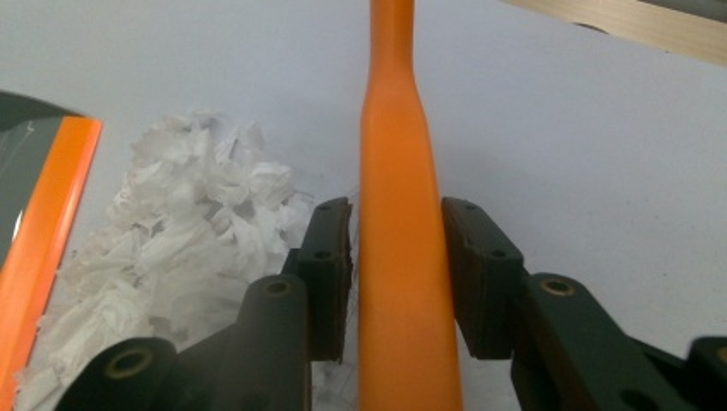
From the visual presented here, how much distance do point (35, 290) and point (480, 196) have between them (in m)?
0.199

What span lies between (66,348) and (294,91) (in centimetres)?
16.1

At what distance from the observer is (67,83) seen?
220 mm

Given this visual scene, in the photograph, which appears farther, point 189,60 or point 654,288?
point 189,60

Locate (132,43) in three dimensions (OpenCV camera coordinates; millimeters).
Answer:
(-150, -105, 241)

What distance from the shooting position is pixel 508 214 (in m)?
0.179

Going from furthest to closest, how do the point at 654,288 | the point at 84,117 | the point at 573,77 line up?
the point at 573,77 → the point at 84,117 → the point at 654,288

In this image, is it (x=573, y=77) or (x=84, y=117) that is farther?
(x=573, y=77)

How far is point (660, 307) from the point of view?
15.6 centimetres

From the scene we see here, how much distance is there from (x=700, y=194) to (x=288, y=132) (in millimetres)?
215

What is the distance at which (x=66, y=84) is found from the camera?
220 millimetres

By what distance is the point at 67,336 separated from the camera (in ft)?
0.420

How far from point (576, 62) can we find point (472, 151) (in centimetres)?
11.2

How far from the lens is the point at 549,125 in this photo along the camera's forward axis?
21.0 centimetres

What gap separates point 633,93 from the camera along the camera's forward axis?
0.227 meters

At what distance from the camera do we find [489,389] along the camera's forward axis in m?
0.138

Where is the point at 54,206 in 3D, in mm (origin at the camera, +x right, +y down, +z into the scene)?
(-144, 1, 173)

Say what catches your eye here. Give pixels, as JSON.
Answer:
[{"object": "paper scraps", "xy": [172, 249]}, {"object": "brush handle", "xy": [398, 213]}]
